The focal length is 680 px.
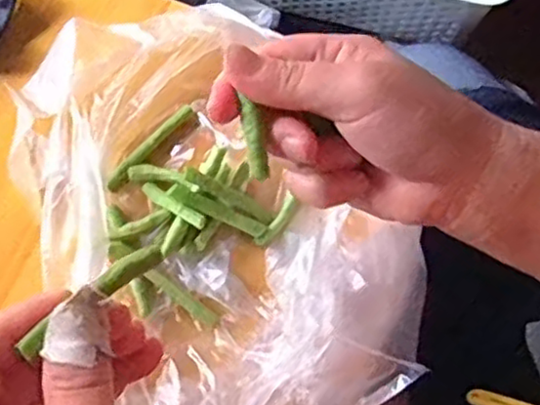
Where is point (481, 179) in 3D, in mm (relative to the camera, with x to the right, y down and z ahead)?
(90, -11, 296)

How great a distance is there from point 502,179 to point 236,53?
0.12 meters

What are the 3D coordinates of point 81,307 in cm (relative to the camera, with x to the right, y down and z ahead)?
(-6.6, 3.6, 24.0)

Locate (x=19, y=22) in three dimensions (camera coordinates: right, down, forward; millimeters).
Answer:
(-182, -130, 471)

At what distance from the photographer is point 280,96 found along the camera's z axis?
0.943 ft

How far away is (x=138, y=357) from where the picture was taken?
0.910 feet

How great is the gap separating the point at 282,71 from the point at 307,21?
0.43 meters

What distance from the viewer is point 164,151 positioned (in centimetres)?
43.8

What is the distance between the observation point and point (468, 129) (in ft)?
0.96

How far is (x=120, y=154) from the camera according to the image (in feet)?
1.44

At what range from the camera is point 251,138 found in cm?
29.8

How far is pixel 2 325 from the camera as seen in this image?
0.24 m

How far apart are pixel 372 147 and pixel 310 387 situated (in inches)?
5.70

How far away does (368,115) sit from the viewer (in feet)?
0.93

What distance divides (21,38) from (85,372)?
313 millimetres

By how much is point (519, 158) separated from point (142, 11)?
0.29 m

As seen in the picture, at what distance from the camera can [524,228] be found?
12.32 inches
